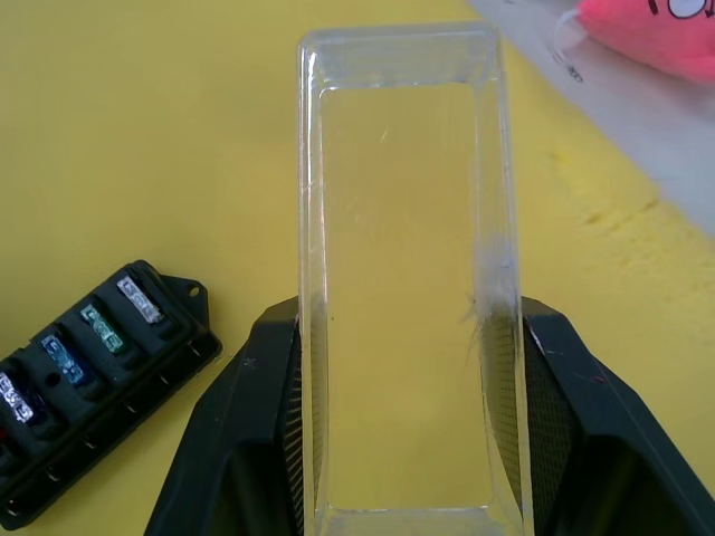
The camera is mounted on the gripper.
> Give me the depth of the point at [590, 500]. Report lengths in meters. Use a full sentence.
The point at [590, 500] lies at roughly 0.063 m from the camera.
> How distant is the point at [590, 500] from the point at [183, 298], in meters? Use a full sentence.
Measured in 3D, the distance from the point at [183, 298] to the point at [590, 500] is 0.150 m.
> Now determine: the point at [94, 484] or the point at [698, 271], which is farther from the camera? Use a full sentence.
Comparing the point at [94, 484] with the point at [698, 271], the object at greater depth is the point at [698, 271].
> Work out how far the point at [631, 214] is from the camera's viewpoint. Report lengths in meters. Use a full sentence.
The camera is separated from the point at [631, 214] by 0.235 m.
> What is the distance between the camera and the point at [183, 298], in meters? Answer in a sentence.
The distance between the camera and the point at [183, 298] comes out to 0.171 m.
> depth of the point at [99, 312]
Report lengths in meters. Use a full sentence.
In camera coordinates, the point at [99, 312] has a depth of 0.152 m.
